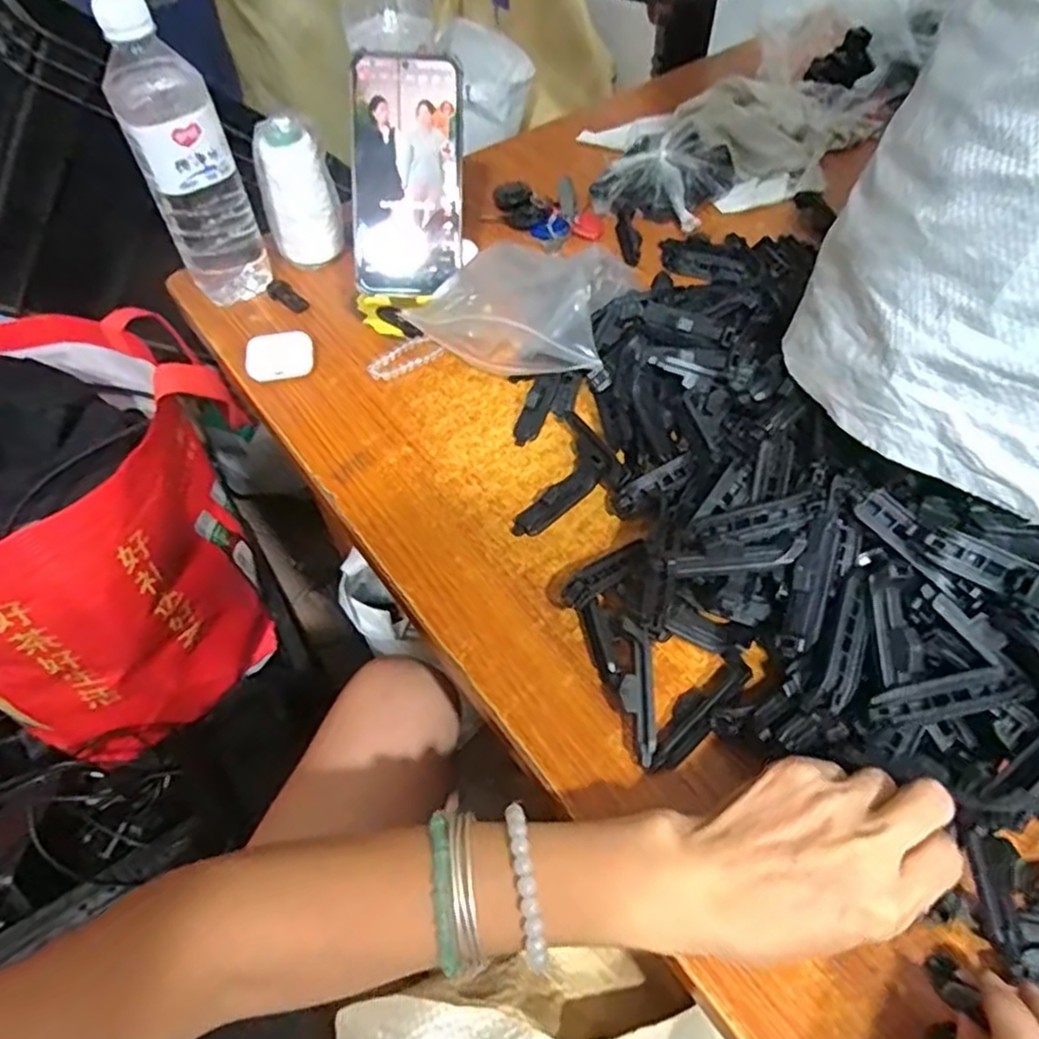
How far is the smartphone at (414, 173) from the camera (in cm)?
52.2
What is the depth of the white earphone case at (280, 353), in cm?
53.4
